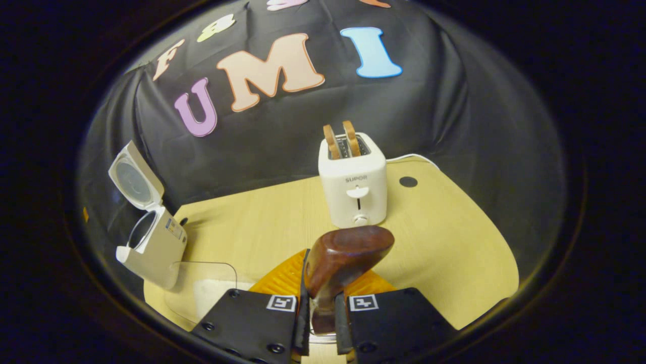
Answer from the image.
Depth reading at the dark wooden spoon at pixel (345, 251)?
6.3cm
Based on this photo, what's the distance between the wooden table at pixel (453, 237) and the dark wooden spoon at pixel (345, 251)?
35.8cm
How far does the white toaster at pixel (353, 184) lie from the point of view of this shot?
28.1cm
